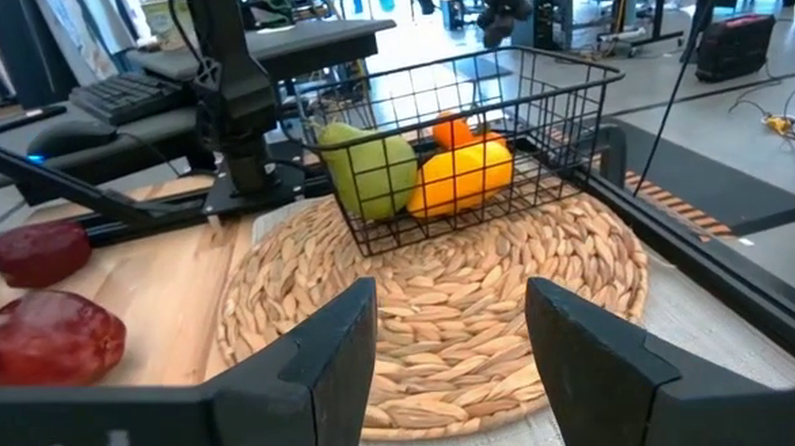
If the gripper moved sideways into the dark red fruit at 56,336, which side of the gripper, right or left, would trail behind the contact, as the camera sees it?
right

If the picture were reflected across its vertical centre line, is the dark red fruit at 56,336 then to the right or left of the yellow mango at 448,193?
right

